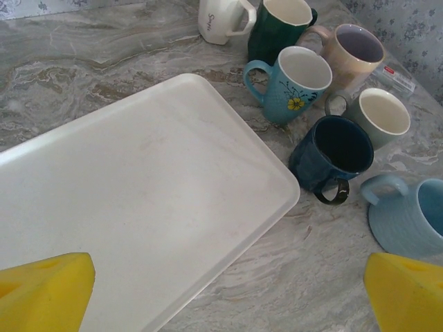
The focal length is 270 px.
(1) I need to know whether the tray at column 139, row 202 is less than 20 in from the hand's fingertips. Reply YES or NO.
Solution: YES
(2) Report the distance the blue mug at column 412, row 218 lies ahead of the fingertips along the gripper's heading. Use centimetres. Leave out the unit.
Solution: 21.7
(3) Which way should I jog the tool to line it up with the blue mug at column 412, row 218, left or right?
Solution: right
